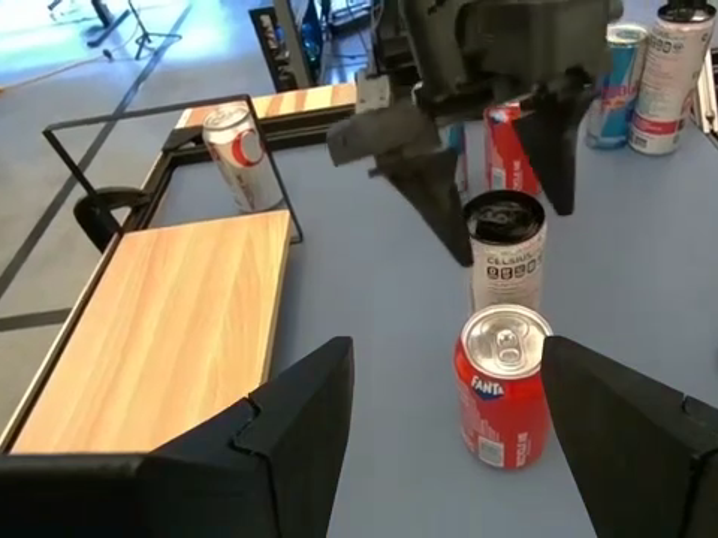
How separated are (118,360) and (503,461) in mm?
331

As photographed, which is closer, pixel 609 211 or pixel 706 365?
pixel 706 365

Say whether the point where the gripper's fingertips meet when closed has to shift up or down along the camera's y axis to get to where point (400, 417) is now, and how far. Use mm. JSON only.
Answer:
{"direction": "down", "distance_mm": 102}

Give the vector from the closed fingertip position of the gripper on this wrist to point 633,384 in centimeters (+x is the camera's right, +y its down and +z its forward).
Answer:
(2.5, -0.1, -3.3)

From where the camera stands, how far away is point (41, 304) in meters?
1.845

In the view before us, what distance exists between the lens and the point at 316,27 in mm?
2588

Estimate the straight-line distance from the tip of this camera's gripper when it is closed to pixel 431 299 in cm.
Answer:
36.9

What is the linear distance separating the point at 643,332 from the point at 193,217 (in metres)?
0.534

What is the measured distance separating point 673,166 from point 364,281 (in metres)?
0.388

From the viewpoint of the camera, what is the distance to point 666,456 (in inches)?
2.37

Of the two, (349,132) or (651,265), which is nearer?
(349,132)

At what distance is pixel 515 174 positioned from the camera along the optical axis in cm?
51.0

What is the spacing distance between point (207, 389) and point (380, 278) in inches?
7.84

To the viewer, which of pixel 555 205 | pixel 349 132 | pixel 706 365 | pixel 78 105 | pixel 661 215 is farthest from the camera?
pixel 78 105

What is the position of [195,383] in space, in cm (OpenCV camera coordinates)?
(-13.2, 9.3, 40.6)

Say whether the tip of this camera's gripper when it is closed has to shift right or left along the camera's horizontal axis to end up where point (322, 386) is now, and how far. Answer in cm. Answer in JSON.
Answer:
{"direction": "left", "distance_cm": 2.6}

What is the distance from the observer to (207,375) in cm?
40.8

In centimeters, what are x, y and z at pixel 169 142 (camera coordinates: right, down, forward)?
(-28.3, -19.0, 75.7)

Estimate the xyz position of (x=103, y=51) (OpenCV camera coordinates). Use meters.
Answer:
(-1.809, -1.555, 3.622)

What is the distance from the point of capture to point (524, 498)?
32.9cm

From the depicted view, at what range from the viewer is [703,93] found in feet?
1.877

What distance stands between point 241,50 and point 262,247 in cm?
309.5

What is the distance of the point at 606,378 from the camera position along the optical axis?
0.078m

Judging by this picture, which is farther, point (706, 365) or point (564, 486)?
point (706, 365)

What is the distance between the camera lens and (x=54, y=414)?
410 millimetres

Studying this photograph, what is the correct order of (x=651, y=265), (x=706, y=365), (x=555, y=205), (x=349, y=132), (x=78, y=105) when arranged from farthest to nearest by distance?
(x=78, y=105)
(x=651, y=265)
(x=706, y=365)
(x=555, y=205)
(x=349, y=132)

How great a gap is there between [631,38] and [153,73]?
325.8 cm
